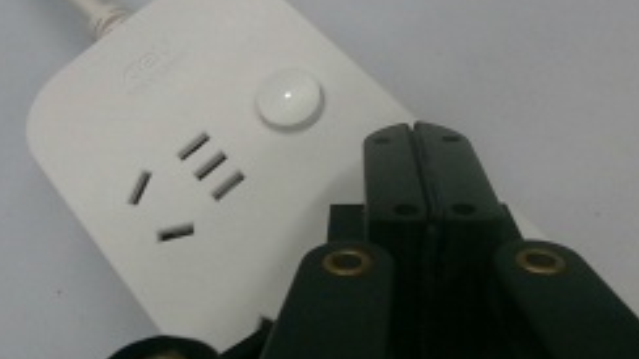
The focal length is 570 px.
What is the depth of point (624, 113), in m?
0.151
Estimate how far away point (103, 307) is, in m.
0.146
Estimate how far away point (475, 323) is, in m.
0.086
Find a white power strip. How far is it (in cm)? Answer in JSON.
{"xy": [202, 121], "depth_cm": 12.6}
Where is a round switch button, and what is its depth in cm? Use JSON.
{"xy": [289, 95], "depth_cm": 12.4}
